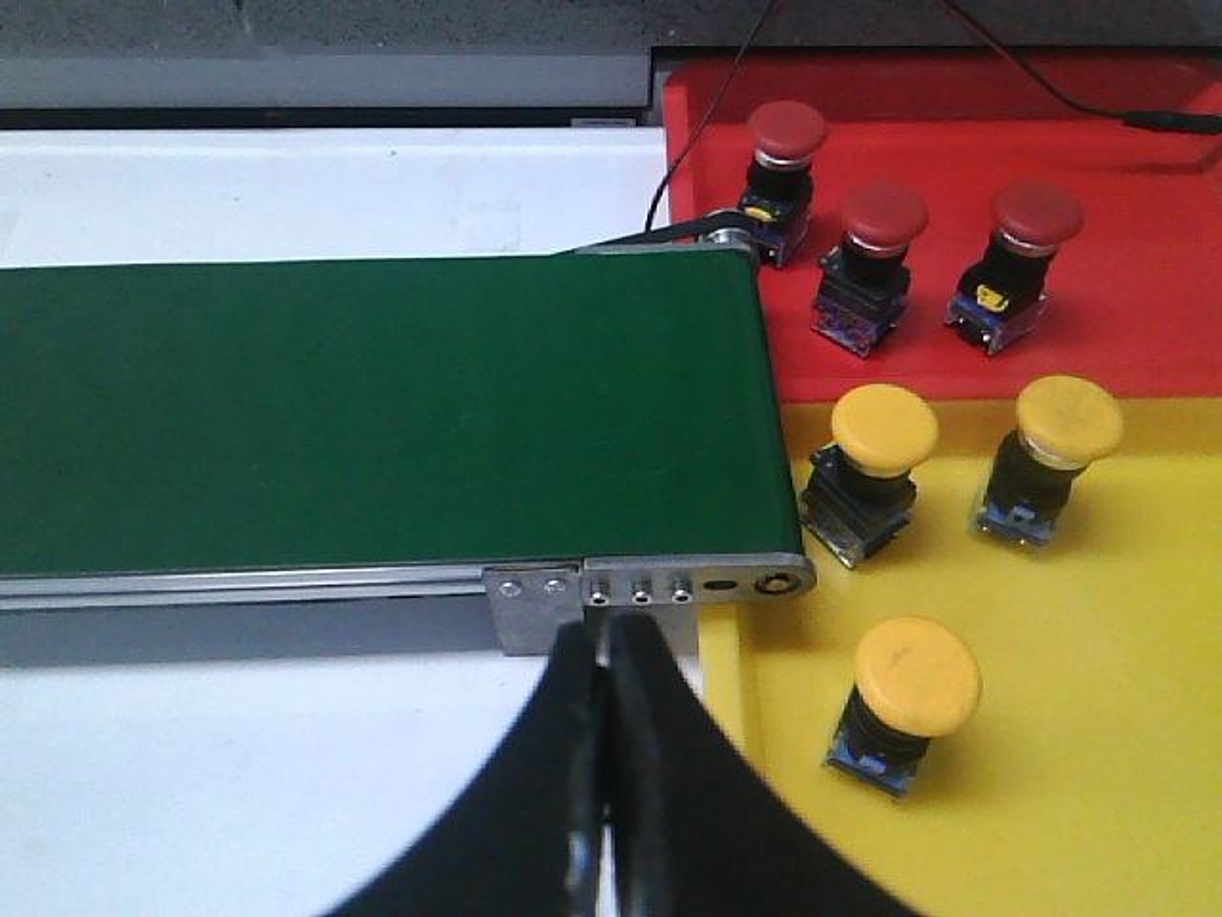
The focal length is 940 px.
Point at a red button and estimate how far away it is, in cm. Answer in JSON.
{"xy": [1037, 211], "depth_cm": 40.5}
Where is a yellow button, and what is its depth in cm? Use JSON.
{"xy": [919, 673], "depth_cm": 28.6}
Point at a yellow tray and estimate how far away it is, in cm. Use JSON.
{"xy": [1072, 801], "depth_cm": 33.4}
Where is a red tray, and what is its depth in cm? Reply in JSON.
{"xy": [951, 125], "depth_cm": 56.5}
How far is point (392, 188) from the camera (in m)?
0.545
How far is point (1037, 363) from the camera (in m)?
0.454
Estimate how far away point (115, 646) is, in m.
0.380
